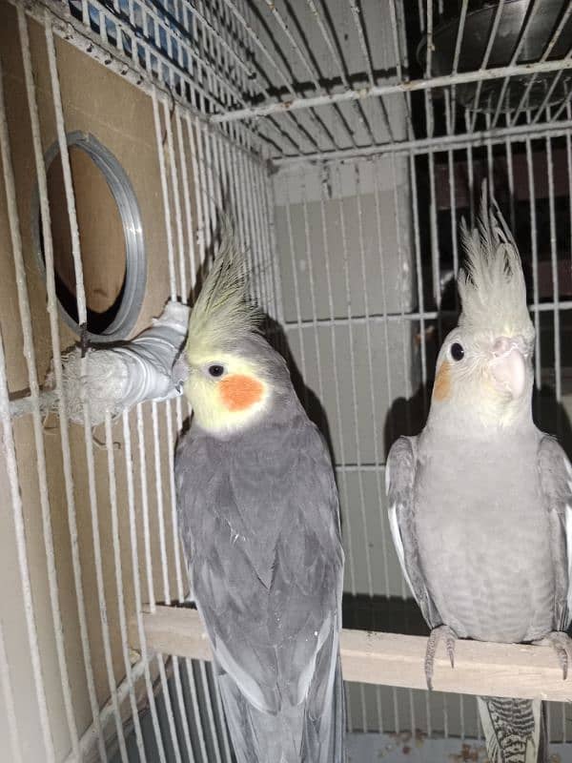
1. I want to know how far the metal ring on nest box is from the camera.
25.3 centimetres
2. What does the metal ring on nest box measure lengthwise?
7.8 centimetres
